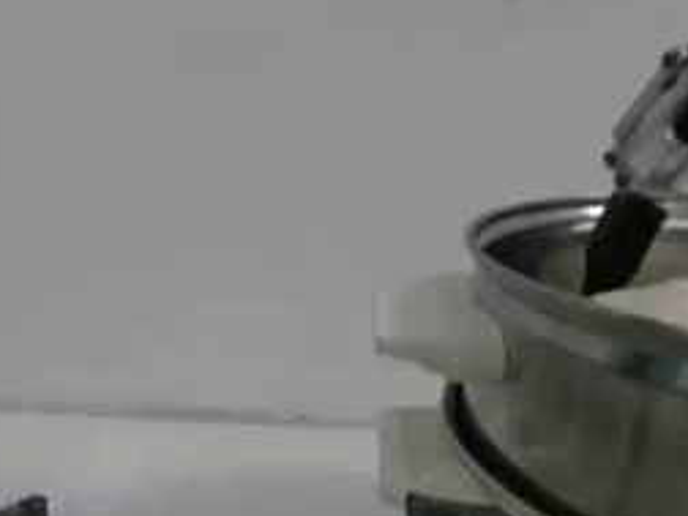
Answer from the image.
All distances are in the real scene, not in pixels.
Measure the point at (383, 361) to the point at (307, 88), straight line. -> 21.5 centimetres
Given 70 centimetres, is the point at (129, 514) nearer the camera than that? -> yes
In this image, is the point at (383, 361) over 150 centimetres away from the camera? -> no
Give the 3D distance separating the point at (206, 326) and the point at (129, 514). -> 18.1 centimetres
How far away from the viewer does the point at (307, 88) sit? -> 65.5 centimetres
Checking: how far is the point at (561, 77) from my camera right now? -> 66.3 centimetres
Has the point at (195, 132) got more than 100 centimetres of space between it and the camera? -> no
